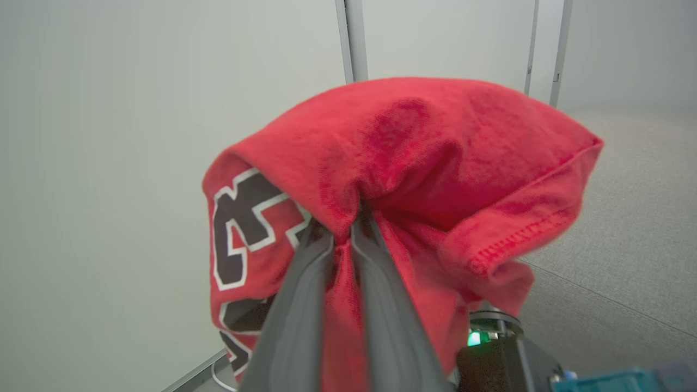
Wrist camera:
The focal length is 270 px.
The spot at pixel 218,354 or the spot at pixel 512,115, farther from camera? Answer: The spot at pixel 218,354
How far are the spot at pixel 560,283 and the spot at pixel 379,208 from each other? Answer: Approx. 41.1 cm
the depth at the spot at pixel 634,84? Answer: Approx. 100.7 cm
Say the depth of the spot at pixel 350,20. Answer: Approx. 62.2 cm
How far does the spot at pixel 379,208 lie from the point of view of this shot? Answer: Approx. 9.4 cm
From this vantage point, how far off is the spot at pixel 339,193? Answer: Approx. 8.5 cm
